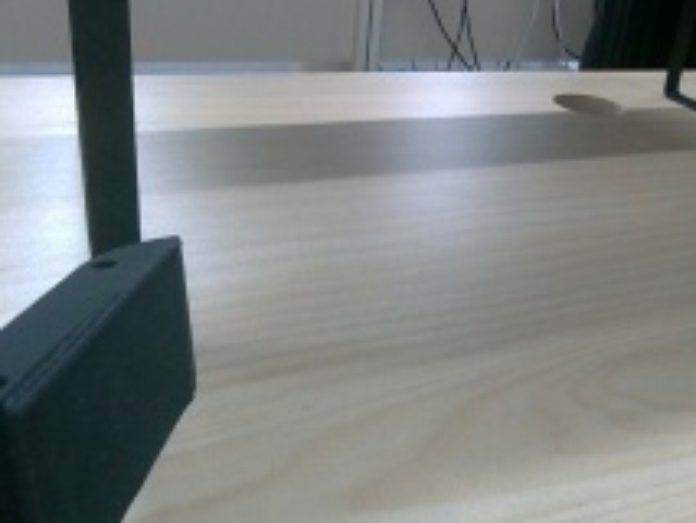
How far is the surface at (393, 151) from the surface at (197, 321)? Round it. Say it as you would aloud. Eight inches.
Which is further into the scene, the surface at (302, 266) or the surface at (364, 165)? The surface at (364, 165).
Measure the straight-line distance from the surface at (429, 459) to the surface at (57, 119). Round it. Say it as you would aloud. Twelve inches.
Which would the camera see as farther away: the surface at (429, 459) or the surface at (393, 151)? The surface at (393, 151).
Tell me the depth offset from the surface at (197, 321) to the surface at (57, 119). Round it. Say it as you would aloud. Six inches.
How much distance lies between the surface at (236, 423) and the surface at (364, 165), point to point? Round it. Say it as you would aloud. Eight inches.
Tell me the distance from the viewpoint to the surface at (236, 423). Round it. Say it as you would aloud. Eight inches.
